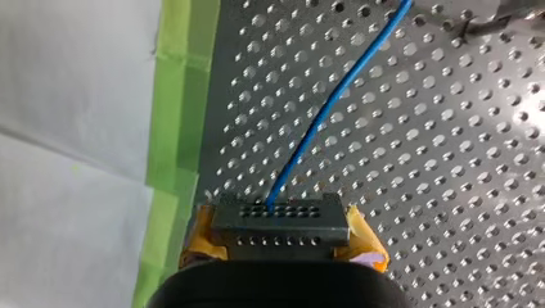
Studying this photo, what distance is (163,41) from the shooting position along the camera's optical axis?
0.332 m

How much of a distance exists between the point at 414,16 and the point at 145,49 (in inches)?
8.69

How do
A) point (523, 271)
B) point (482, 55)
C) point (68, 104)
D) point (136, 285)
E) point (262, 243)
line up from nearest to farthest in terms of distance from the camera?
point (262, 243) < point (482, 55) < point (523, 271) < point (68, 104) < point (136, 285)

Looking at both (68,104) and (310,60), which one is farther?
(68,104)

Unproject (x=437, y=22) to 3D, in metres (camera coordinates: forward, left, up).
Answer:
(0.280, -0.118, 0.103)

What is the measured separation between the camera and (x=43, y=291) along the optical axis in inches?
18.03

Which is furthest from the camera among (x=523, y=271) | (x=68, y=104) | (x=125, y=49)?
(x=68, y=104)

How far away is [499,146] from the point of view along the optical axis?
11.48 inches

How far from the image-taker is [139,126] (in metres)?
0.358

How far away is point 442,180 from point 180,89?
23.2 cm

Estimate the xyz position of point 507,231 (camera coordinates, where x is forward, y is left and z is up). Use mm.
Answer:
(306, -183, -53)

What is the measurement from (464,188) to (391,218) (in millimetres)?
61

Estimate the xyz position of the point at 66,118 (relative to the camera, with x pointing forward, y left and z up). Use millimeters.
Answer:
(379, 203, 45)

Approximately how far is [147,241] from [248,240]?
0.297 meters

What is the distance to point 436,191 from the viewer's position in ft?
1.018

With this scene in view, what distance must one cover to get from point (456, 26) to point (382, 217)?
156 mm

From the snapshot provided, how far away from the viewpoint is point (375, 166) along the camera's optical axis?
31.6 cm

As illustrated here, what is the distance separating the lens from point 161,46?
0.334 metres

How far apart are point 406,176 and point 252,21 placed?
0.577ft

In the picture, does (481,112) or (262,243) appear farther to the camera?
(481,112)

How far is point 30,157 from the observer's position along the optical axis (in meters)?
0.403

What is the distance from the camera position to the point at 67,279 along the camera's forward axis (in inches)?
17.24

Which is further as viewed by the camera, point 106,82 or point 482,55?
point 106,82
